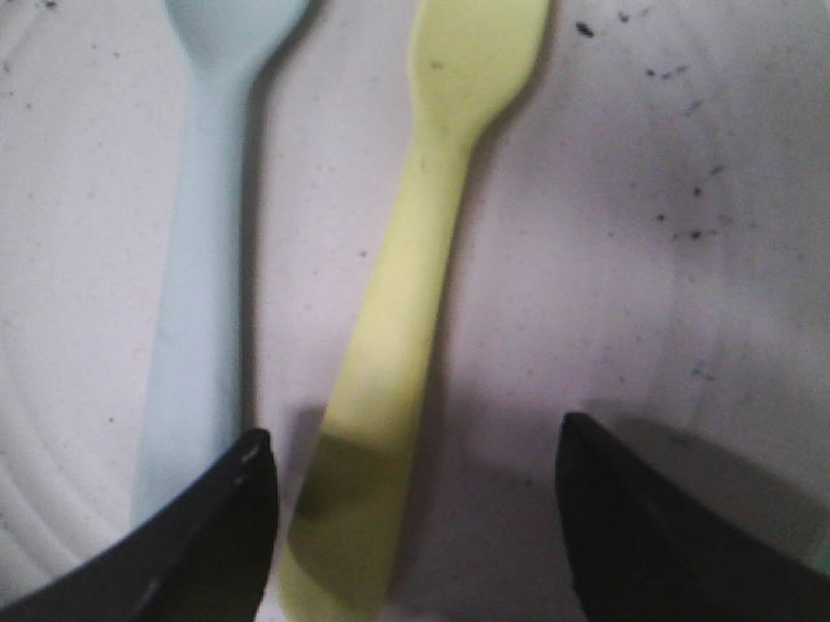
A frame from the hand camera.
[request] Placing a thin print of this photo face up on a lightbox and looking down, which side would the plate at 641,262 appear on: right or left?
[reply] Right.
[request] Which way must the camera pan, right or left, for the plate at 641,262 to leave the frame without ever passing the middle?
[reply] Left.
